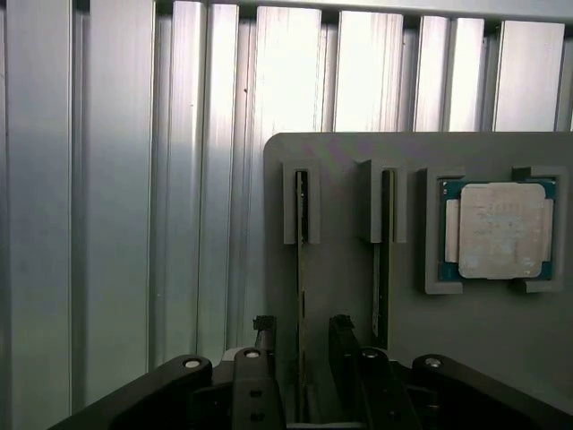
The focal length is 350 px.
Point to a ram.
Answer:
(303, 243)

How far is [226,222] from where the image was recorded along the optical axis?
6.91 inches

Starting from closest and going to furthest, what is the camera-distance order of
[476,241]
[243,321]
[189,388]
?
[189,388]
[476,241]
[243,321]

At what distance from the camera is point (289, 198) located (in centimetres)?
14.7

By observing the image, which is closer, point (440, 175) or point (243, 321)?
point (440, 175)

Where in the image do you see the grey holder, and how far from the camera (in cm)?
(345, 232), 16.8 cm

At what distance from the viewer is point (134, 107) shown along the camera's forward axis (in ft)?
0.561

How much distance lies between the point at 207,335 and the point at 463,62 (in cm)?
18.6

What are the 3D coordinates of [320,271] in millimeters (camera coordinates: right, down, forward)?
(17, 25, 169)

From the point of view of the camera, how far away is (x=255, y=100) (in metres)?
0.172

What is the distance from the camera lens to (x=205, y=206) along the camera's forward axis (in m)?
0.175

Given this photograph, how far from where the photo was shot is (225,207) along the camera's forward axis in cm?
17.5

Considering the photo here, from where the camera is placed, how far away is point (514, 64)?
171 mm

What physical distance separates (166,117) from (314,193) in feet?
0.280

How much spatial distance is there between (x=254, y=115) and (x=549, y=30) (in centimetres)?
14.9

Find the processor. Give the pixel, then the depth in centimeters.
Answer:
(500,230), 15.6 centimeters

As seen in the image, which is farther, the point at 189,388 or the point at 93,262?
the point at 93,262

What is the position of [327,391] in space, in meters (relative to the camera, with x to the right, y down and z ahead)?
(0.020, 0.084, 0.171)

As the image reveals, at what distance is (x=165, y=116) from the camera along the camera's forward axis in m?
0.172

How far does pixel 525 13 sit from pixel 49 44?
0.231 meters
